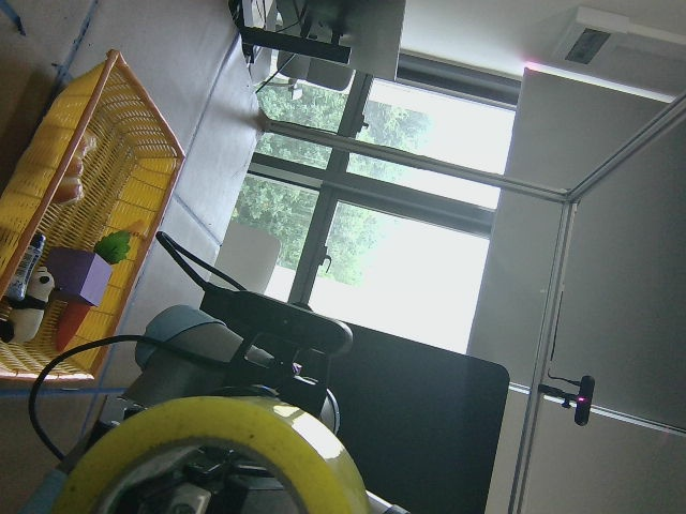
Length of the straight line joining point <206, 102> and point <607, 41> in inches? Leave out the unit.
86.0

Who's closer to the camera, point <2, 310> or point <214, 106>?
point <2, 310>

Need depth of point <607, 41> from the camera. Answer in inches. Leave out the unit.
94.3

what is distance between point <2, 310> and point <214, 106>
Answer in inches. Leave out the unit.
26.4

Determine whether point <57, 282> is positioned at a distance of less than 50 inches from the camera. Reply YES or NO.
YES

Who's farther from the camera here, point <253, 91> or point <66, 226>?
point <253, 91>

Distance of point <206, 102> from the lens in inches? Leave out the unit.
41.4

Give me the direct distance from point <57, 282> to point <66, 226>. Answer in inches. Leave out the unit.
3.3

